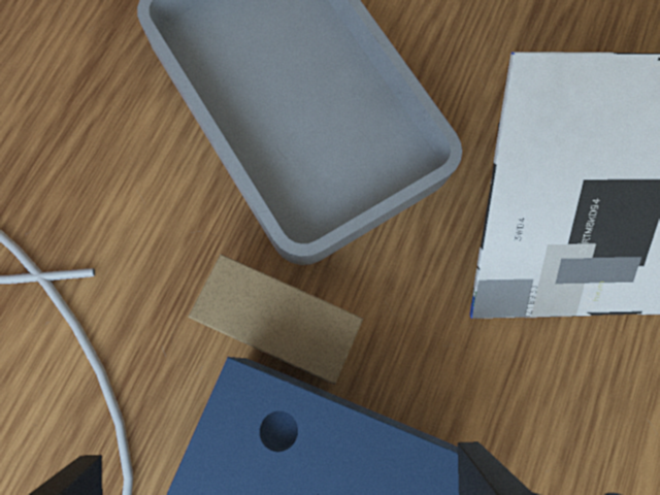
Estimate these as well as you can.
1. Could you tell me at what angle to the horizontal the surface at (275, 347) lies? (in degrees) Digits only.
0
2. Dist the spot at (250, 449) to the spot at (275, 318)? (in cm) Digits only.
7.1
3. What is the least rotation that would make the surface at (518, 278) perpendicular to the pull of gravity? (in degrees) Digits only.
39
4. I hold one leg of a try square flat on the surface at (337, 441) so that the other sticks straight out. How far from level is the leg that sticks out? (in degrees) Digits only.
90
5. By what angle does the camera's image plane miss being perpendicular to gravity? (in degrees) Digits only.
14
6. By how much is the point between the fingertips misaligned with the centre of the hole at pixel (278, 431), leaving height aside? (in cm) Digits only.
0.5
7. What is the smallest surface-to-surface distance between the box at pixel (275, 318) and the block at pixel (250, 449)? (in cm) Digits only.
0.6
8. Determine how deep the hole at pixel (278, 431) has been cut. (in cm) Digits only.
0.9
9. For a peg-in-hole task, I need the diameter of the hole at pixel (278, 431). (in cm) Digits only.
1.7
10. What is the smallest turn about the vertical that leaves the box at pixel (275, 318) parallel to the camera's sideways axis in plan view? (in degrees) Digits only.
24
